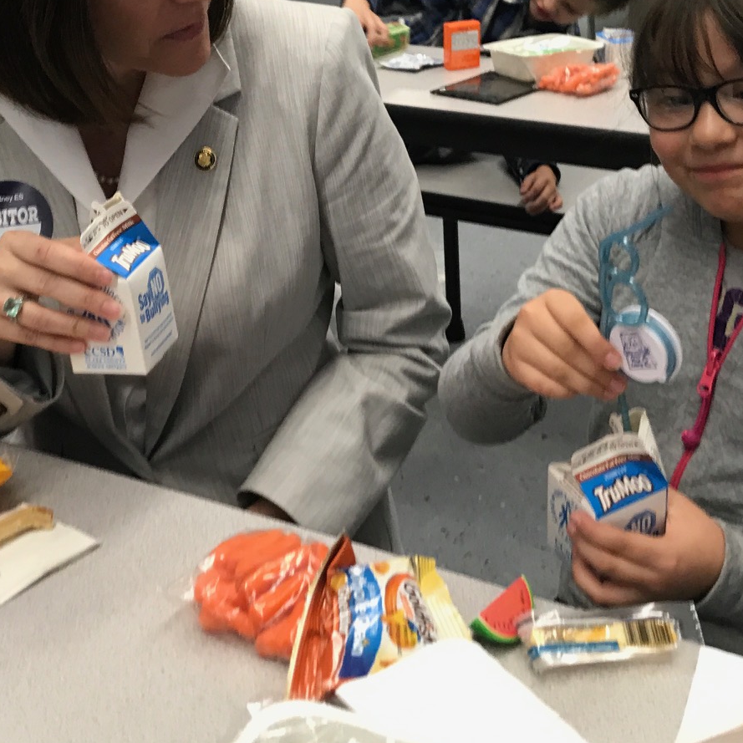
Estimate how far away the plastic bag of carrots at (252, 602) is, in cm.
90.3
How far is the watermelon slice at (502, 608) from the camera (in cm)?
87.7
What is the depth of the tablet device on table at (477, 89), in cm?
250.6
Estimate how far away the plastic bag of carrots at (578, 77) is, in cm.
250.4
